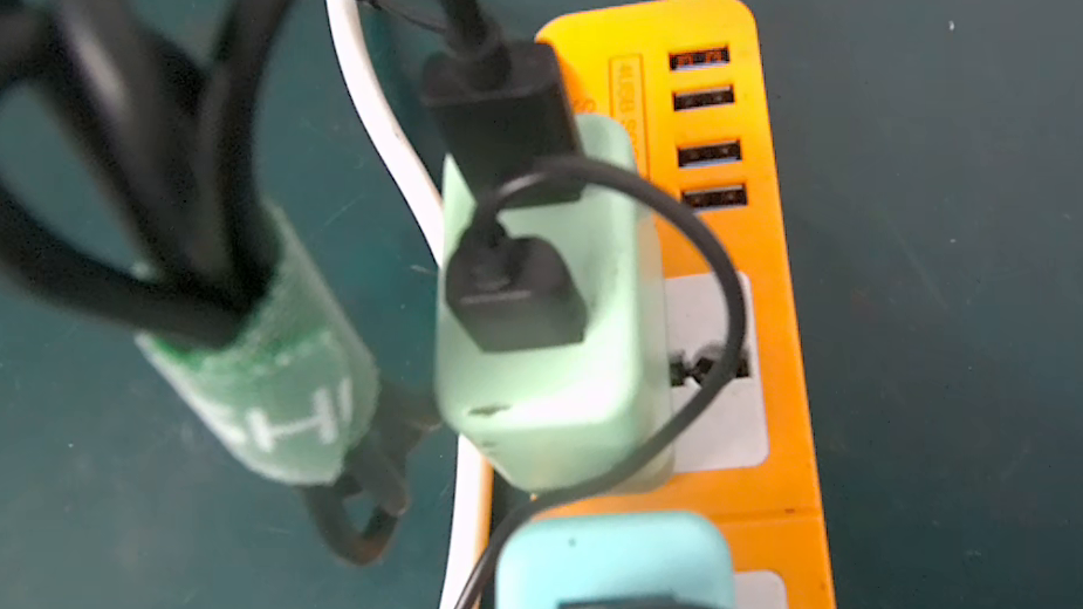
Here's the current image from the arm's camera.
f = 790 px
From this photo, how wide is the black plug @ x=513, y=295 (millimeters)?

17 mm

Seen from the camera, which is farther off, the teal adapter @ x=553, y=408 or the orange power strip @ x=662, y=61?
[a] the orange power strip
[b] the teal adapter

[a]

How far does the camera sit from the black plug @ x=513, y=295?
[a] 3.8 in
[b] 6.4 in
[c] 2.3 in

[a]

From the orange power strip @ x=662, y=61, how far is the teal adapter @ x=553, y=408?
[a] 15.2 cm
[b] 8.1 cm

[b]

